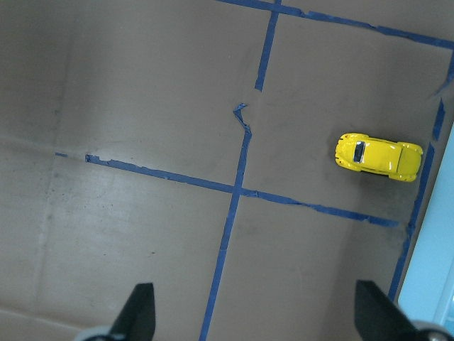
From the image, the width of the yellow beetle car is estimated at 4.2cm.
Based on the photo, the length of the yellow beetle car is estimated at 10.5cm.
